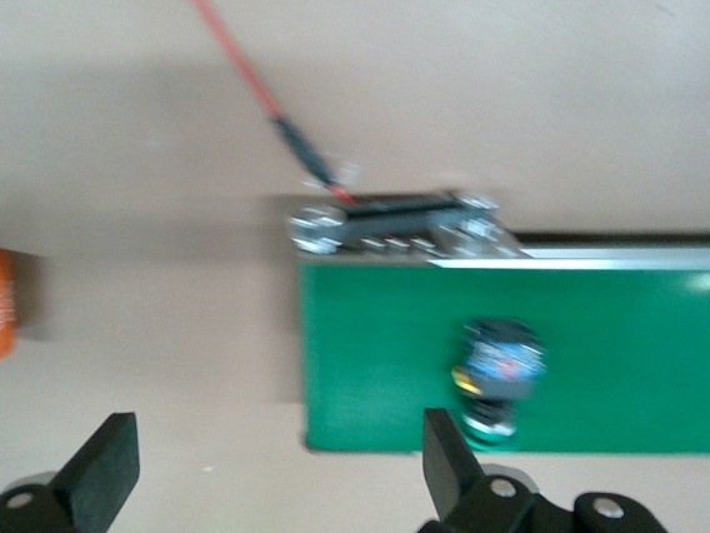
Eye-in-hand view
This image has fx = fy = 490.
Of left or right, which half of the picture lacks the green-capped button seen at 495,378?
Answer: left
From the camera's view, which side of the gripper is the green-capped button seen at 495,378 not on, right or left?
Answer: left
